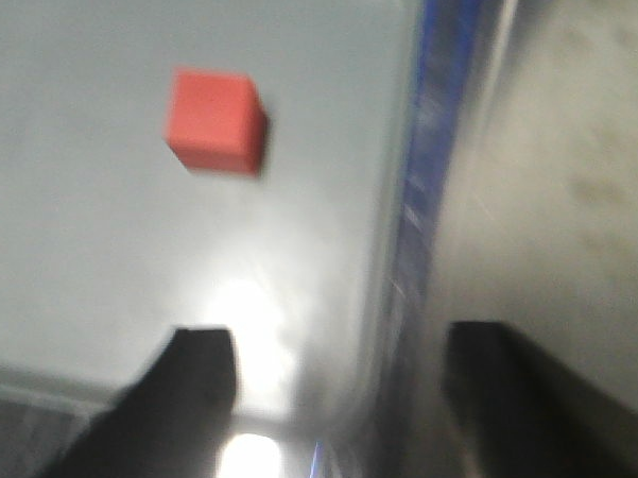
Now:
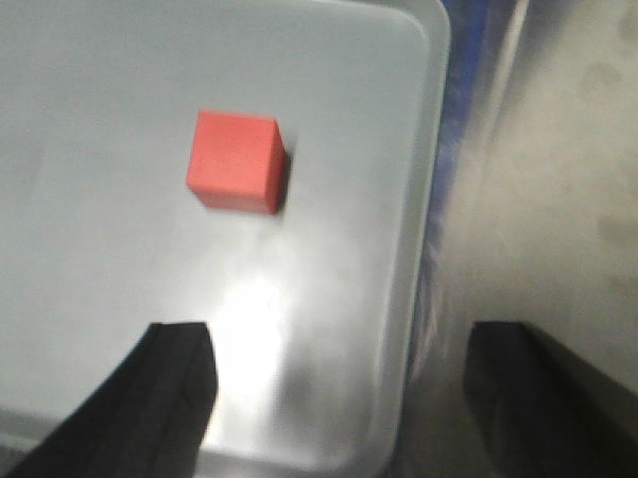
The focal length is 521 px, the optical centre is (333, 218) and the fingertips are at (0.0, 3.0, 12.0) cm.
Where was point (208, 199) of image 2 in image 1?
[189, 158]
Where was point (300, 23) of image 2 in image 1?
out of view
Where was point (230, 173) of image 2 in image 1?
[208, 130]
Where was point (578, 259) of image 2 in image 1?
[551, 220]
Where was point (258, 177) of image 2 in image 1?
[235, 134]
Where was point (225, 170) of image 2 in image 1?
[203, 127]
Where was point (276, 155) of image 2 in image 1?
[253, 115]
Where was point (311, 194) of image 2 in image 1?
[291, 157]
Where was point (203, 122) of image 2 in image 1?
[180, 79]
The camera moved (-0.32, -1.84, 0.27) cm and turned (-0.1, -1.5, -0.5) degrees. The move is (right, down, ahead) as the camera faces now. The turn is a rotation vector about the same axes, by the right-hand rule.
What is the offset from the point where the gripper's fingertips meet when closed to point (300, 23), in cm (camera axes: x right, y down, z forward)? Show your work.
Match in image 1: out of view, so can't triangulate
Depth by eye: about 27.6 cm
Right of the camera = (x - centre x) * depth / focal length = (300 - 333) * 27.6 / 521 = -1.7 cm
Down from the camera = (y - centre y) * depth / focal length = (23 - 218) * 27.6 / 521 = -10.3 cm
From the fingertips = (right, down, depth) - fingertips = (-1.7, -10.3, 27.6) - (0.0, 3.0, 12.0) = (-1.7, -13.3, 15.6) cm
Between the fingers? no
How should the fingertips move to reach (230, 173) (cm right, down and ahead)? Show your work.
Match in image 1: (208, 130)
Lens distortion: small
Without the rotation = (208, 130) rotated by (0.1, 1.5, 0.5) degrees = (223, 129)
Shift in y = 129 - 173 = -44 px
Pixels from centre = 129 - 218 = -89 px
Depth = (focal length * move down - pixels from centre * move ahead) / shift = (521 * (-1.84) - (-89) * 0.27) / (-44) = (-958.64 - (-24.03)) / (-44) = -934.61 / (-44) = 21.2 cm
Right of the camera = (x - centre x) * depth / focal length = (230 - 333) * 21.2 / 521 = -4.2 cm
Down from the camera = (y - centre y) * depth / focal length = (173 - 218) * 21.2 / 521 = -1.8 cm
From the fingertips = (right, down, depth) - fingertips = (-4.2, -1.8, 21.2) - (0.0, 3.0, 12.0) = (-4.2, -4.8, 9.2) cm
Between the fingers? no
